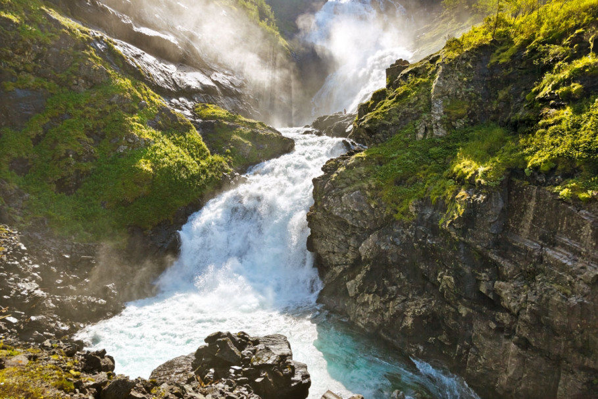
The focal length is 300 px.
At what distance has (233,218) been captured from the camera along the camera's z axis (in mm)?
27016

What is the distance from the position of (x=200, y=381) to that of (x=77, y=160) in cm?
2167

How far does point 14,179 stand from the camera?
22.0m

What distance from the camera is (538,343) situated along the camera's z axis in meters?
11.0

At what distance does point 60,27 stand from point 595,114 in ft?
134

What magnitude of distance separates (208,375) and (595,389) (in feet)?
45.8

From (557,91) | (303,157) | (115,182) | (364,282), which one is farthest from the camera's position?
(303,157)

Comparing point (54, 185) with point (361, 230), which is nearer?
point (361, 230)

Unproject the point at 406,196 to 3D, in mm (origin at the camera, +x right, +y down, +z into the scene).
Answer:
(6242, -172, 17297)

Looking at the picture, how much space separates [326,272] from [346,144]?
1438 cm

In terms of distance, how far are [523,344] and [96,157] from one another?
102ft

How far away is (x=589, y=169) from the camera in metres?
10.7

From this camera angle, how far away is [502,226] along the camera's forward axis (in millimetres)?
12812

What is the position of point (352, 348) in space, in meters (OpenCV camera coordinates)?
(2.93, 8.09, 16.12)

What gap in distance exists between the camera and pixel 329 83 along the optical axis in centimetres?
6825

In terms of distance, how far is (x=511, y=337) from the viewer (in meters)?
11.8

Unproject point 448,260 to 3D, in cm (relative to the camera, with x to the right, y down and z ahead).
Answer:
(709, 289, 1411)

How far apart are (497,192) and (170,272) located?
22.7 metres

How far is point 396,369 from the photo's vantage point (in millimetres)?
14625

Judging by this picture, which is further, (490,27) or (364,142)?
(364,142)

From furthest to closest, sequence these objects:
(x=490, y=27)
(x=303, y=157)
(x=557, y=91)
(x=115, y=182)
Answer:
(x=303, y=157)
(x=115, y=182)
(x=490, y=27)
(x=557, y=91)

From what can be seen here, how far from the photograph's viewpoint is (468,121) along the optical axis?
18.3 meters

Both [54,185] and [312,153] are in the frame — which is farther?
[312,153]
